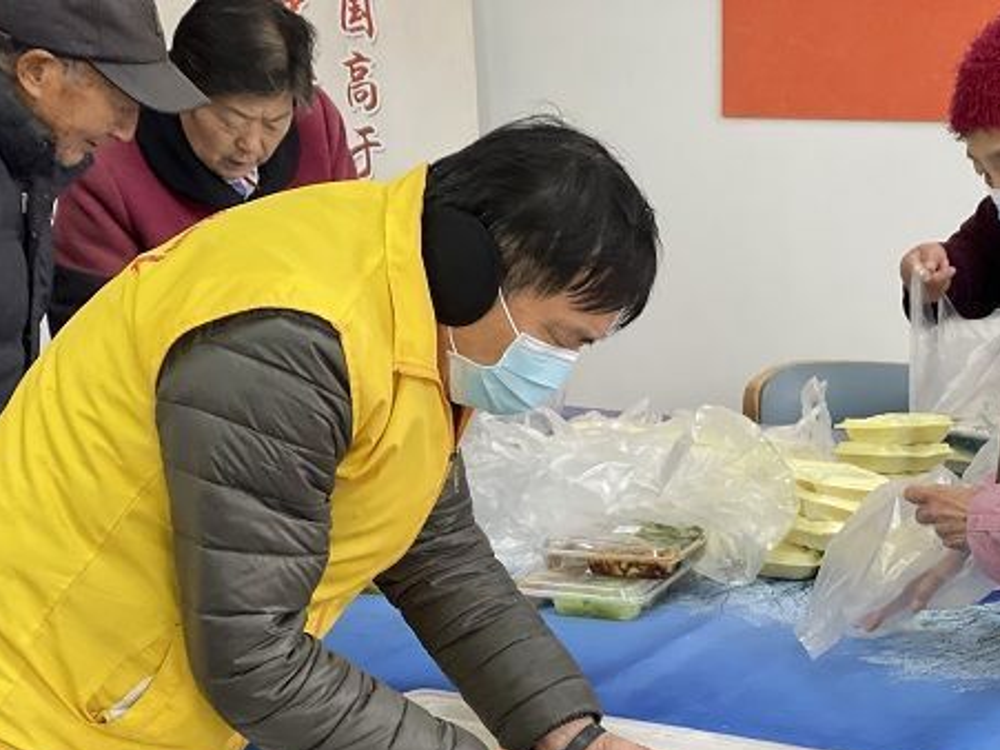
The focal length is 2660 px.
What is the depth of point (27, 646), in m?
2.66
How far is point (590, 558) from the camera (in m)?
3.54
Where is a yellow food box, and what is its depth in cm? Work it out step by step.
Pixel: (894, 455)
Opposite edges: (834, 449), (950, 458)
Size in the image = √((950 − 834)² + (458 − 449)²) = 116 px
Actual size ≈ 16.3 cm
Depth = focal length × actual size / size in the image = 2660 × 16.3 / 116 = 373.8 cm
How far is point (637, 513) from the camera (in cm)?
371.0
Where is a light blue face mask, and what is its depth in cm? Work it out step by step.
Pixel: (511, 373)
Opposite edges: (451, 387), (577, 358)
Size in the image = √((577 − 451)² + (387 − 358)²) = 129 px
Actual size ≈ 13.1 cm
Depth = focal length × actual size / size in the image = 2660 × 13.1 / 129 = 270.1 cm
